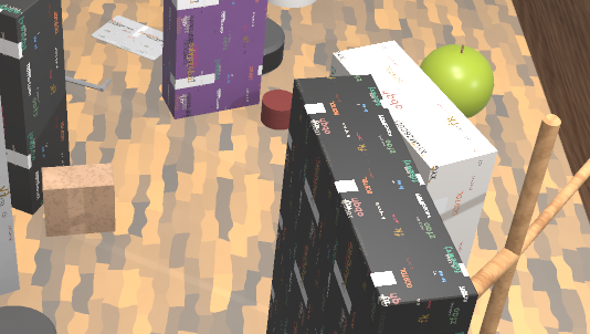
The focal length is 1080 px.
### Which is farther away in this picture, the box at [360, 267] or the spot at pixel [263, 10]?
The spot at pixel [263, 10]

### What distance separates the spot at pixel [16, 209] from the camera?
99.9 centimetres

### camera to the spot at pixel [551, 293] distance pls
97.8 centimetres

